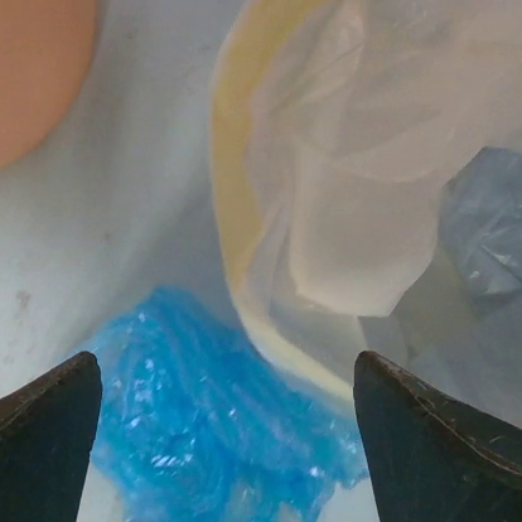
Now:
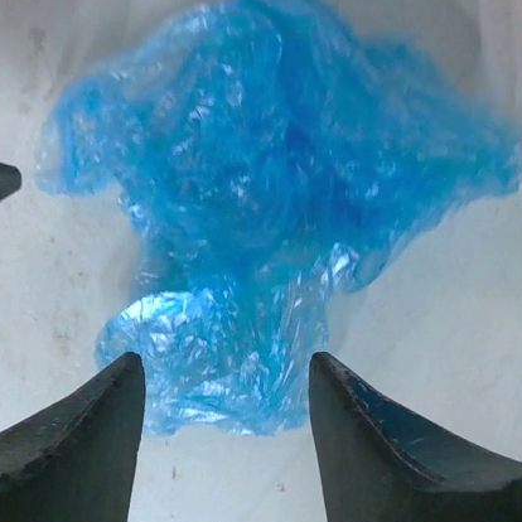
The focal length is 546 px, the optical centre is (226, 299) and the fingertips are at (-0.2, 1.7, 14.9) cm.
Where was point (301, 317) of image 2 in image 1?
out of view
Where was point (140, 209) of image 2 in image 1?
[121, 477]
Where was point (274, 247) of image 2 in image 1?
[218, 511]
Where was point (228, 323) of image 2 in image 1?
out of view
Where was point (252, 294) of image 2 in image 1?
out of view
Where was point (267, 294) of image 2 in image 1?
out of view
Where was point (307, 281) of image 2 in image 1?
out of view
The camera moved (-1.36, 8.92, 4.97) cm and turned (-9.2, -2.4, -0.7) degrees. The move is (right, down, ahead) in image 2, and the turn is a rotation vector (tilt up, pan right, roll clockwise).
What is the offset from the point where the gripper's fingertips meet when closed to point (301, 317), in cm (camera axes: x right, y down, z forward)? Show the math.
Same point in image 1: out of view, so can't triangulate
Estimated depth ≈ 23.8 cm
Right of the camera = (x - centre x) * depth / focal length = (301 - 226) * 23.8 / 546 = 3.3 cm
Down from the camera = (y - centre y) * depth / focal length = (317 - 299) * 23.8 / 546 = 0.8 cm
Offset = (right, down, depth) - fingertips = (3.3, 0.8, 23.8) - (-0.2, 1.7, 14.9) = (3.5, -0.9, 8.9) cm
Would the fingertips close on that exact spot? no
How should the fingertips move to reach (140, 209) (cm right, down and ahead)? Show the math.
Same point in image 1: (121, 477)
Lens distortion: small
Without the rotation = (121, 477) rotated by (9.2, 2.4, 0.7) degrees = (147, 382)
Shift in y = 382 - 209 = 173 px
Pixels from centre = 382 - 299 = 83 px
Depth = (focal length * move down - pixels from centre * move ahead) / shift = (546 * 8.92 - 83 * 4.97) / 173 = (4870.32 - 412.51) / 173 = 4457.81 / 173 = 25.8 cm
Right of the camera = (x - centre x) * depth / focal length = (140 - 226) * 25.8 / 546 = -4.1 cm
Down from the camera = (y - centre y) * depth / focal length = (209 - 299) * 25.8 / 546 = -4.3 cm
Offset = (right, down, depth) - fingertips = (-4.1, -4.3, 25.8) - (-0.2, 1.7, 14.9) = (-3.9, -6.0, 10.9) cm
Would the fingertips close on that exact spot? no
